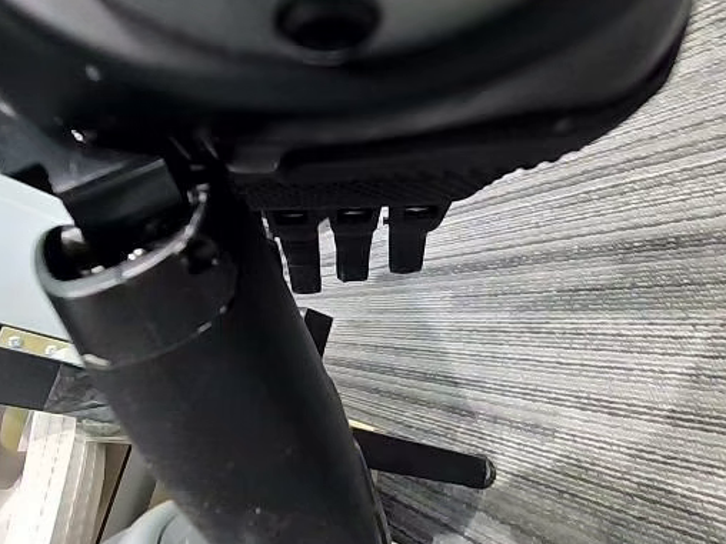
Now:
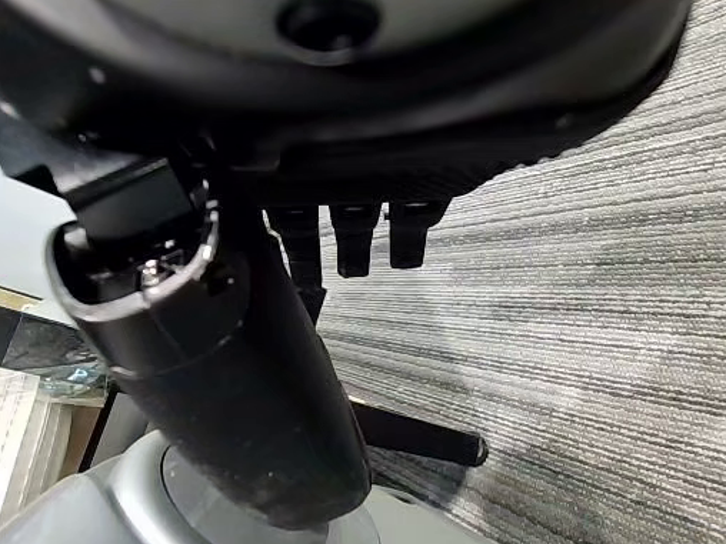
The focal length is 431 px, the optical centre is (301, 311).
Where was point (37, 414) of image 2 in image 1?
[77, 452]
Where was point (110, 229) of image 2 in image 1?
on the gripper
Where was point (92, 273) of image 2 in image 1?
on the gripper
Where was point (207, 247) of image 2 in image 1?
moved
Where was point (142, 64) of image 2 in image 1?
on the gripper
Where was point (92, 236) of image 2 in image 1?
on the gripper
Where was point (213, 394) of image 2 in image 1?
on the gripper
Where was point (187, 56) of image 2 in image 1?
on the gripper
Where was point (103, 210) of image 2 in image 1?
on the gripper
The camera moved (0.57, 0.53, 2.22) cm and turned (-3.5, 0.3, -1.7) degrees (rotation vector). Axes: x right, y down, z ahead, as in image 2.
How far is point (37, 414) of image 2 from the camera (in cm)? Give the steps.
In image 1: (77, 452)
Lens distortion: small
With the camera's turn undone = (77, 452) rotated by (3.5, -0.3, 1.7) degrees = (74, 417)
Disparity in x = 74 − 37 = 37 px
Pixels from centre = 74 − 301 = -227 px
Depth = (focal length × move right − pixels from centre × move ahead) / disparity = (431 × 0.57 − (-227) × 2.22) / 37 = (245.67 − (-503.94)) / 37 = 749.61 / 37 = 20.3 cm
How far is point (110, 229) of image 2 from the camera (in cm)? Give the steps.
In image 1: it moves with the camera, so can't triangulate
Depth by eye ≈ 5.7 cm
